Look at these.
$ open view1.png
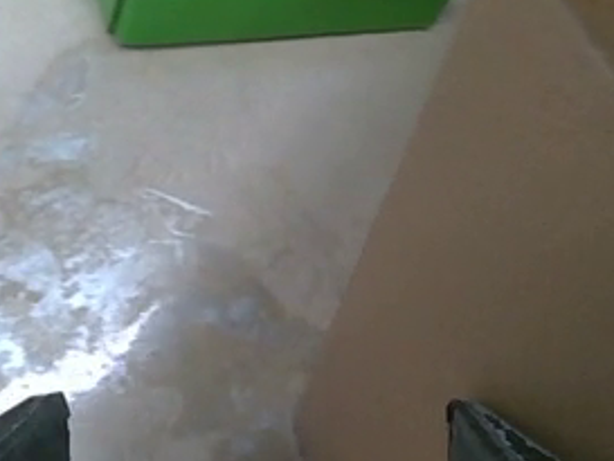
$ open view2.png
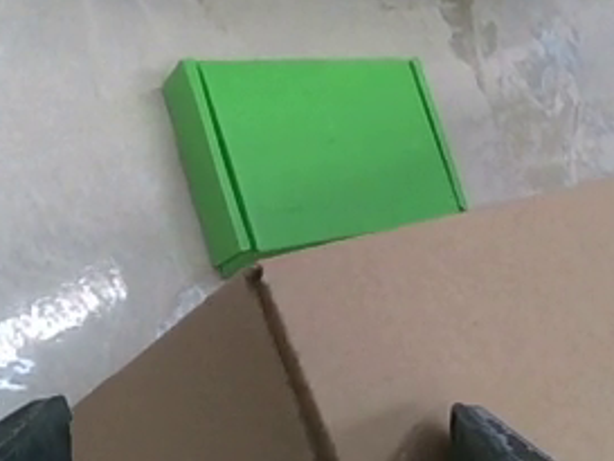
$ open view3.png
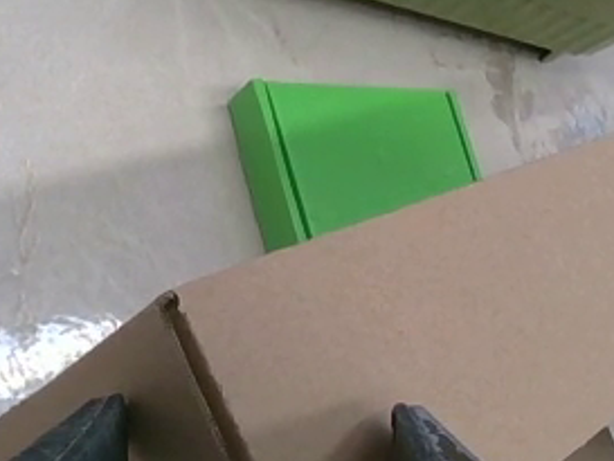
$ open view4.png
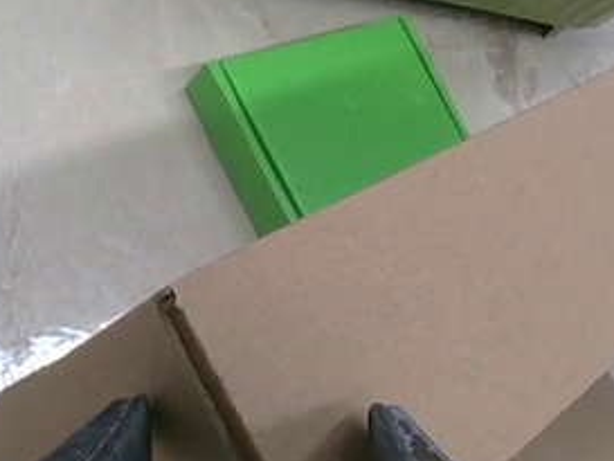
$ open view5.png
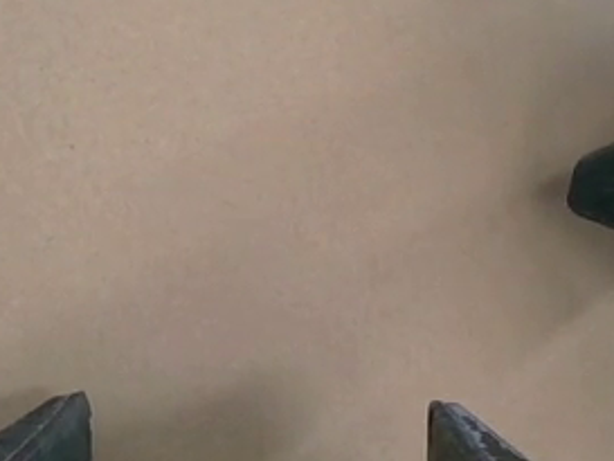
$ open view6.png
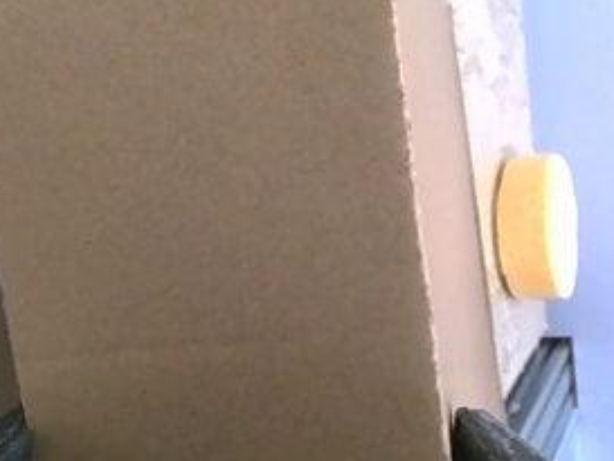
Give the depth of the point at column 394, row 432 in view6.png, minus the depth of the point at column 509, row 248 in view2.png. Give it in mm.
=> -63mm.
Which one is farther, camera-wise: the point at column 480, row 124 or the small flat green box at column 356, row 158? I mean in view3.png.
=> The point at column 480, row 124.
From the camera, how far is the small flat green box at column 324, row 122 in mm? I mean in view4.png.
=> 388mm.
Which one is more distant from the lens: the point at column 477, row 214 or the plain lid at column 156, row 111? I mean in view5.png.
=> The point at column 477, row 214.
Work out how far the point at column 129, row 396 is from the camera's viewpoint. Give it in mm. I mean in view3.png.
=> 149mm.
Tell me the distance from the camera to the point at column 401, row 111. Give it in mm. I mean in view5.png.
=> 202mm.
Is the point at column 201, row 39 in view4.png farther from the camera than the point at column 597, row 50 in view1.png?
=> Yes.
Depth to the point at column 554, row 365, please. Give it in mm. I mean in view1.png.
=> 135mm.
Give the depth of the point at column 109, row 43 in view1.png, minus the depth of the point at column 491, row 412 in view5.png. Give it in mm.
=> 81mm.
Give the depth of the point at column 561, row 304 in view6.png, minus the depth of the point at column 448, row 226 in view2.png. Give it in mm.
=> 657mm.
